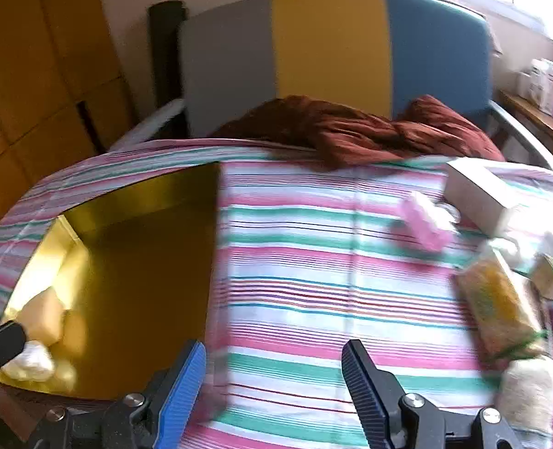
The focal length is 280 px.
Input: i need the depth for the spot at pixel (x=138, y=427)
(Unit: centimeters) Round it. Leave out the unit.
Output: 6
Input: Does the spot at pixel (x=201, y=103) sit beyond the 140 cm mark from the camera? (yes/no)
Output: No.
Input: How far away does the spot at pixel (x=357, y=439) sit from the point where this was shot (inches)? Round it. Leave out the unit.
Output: 6
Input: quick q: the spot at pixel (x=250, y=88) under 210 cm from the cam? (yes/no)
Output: Yes.
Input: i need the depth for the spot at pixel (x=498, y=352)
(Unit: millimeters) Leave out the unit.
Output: 157
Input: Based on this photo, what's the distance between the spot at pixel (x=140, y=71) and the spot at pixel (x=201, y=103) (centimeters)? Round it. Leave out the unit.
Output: 59
